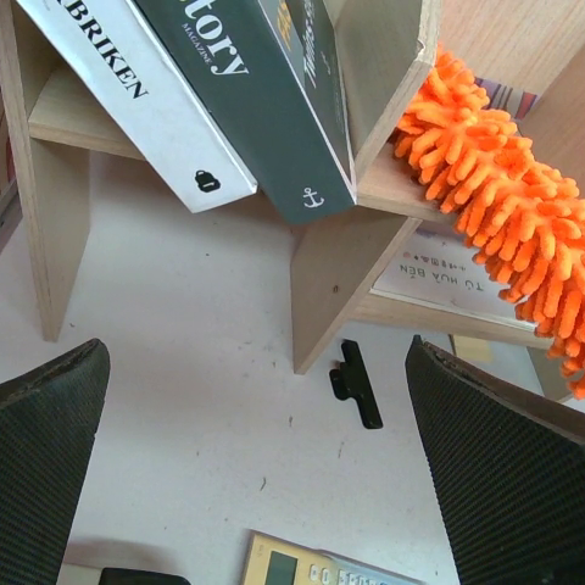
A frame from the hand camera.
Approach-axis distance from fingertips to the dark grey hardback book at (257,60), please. Roughly 102 mm.
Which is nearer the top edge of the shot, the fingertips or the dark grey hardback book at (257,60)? The dark grey hardback book at (257,60).
